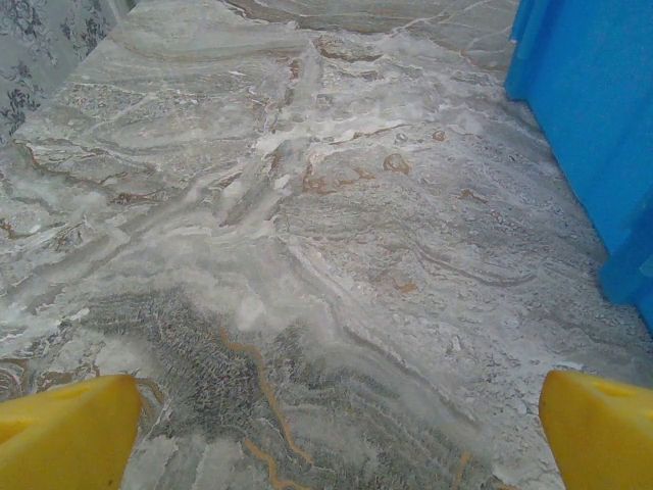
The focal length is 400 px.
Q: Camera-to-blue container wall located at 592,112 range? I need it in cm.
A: 17.0
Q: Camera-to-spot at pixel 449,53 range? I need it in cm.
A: 27.6
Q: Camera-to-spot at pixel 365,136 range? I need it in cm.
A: 22.8
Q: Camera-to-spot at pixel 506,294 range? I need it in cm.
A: 16.5
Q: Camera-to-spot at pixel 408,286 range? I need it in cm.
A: 17.0
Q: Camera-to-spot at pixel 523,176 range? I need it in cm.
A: 20.4
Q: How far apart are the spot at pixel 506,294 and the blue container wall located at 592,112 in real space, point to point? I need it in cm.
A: 8.7
